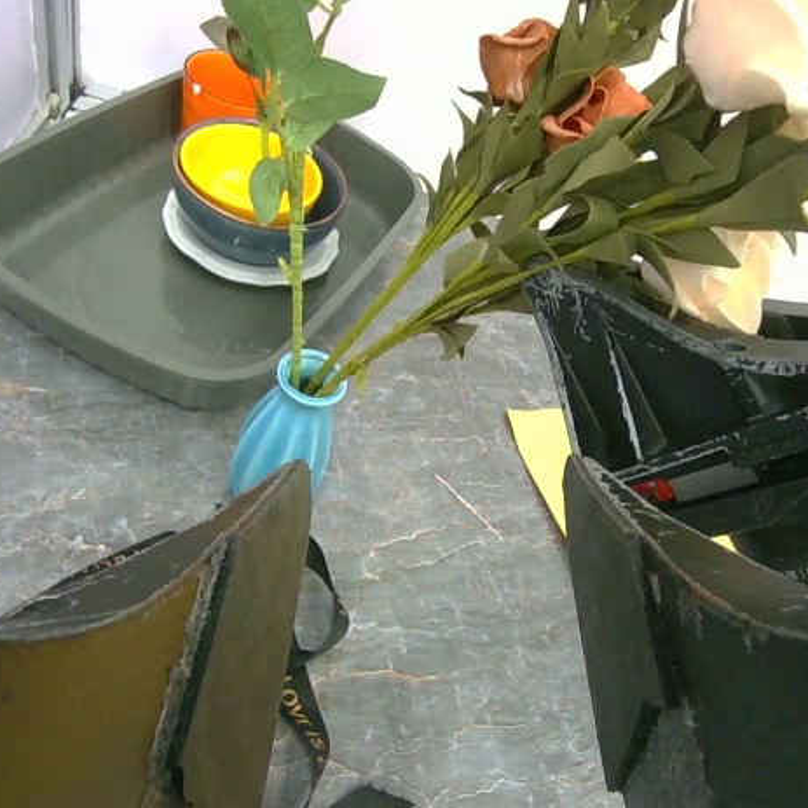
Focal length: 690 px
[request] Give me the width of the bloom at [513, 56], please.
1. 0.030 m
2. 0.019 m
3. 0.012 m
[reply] 1
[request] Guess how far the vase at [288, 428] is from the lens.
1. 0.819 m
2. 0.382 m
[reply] 2
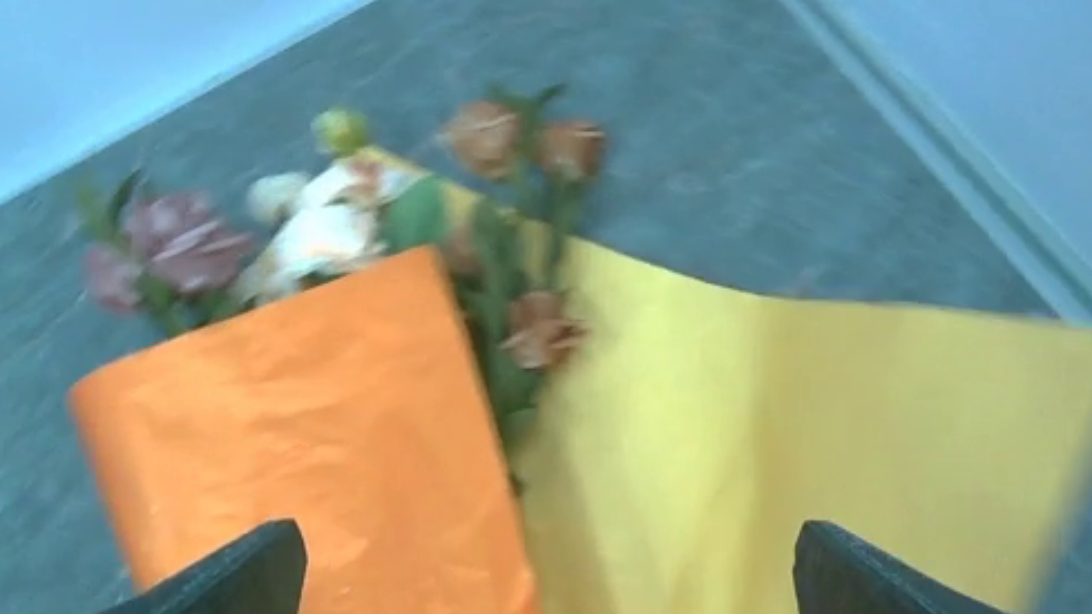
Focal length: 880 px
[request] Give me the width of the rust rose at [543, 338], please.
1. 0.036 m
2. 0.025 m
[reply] 1
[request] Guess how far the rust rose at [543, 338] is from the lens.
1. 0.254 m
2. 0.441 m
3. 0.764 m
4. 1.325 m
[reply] 2
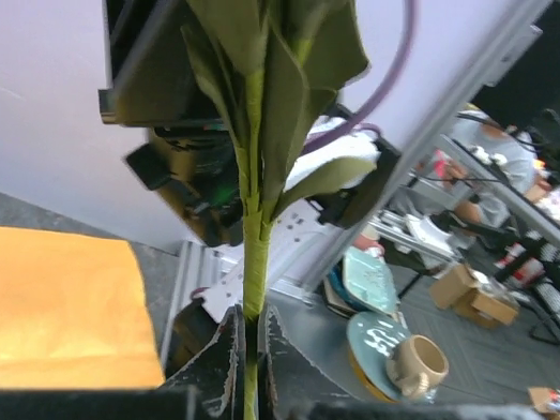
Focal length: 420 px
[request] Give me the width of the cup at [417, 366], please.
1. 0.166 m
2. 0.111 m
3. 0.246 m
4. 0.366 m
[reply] 2
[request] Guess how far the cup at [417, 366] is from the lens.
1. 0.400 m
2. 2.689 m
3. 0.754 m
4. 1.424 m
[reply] 3
